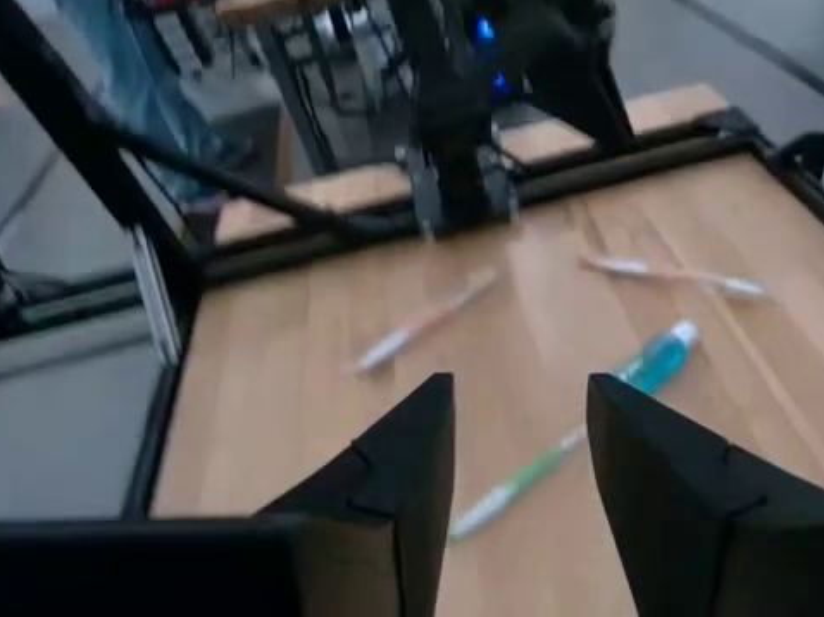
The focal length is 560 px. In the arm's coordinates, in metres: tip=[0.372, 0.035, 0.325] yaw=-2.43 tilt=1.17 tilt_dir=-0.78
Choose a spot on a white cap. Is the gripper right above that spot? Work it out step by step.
White cap: at (686, 331)
Spot straight below the gripper: below the picture
Offset right in the picture: about 0.123 m
Offset up in the picture: about 0.282 m
Picture right, in the arm's axes = (cos(yaw), sin(yaw)) = (cos(-2.43), sin(-2.43)) = (-0.757, -0.653)
Picture up, in the arm's axes = (-sin(yaw), cos(yaw)) = (0.653, -0.757)
Move = offset right * picture right + offset up * picture up = 0.123 * (-0.757, -0.653) + 0.282 * (0.653, -0.757) = (0.091, -0.294) m
Target = tip + move = (0.372, 0.035) + (0.091, -0.294) = (0.463, -0.259) m
Length of the move = sqrt(0.091^2 + (-0.294)^2) = 0.308 m
Lined up (within 0.02 m)? 0.308 >= 0.02, so no
